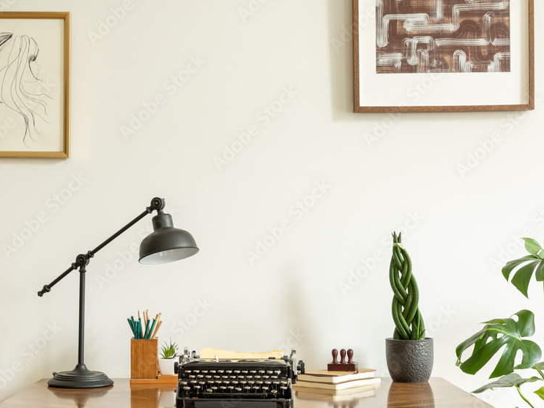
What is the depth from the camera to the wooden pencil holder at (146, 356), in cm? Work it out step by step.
Edge pixels: (143, 338), (143, 379)
Physical size parallel to the image plane ≈ 13.3 cm
Apparent size = 379 - 338 = 41 px
Focal length ≈ 570 px
Distance = focal length * physical size / apparent size = 570 * 13.3 / 41 = 184.9 cm
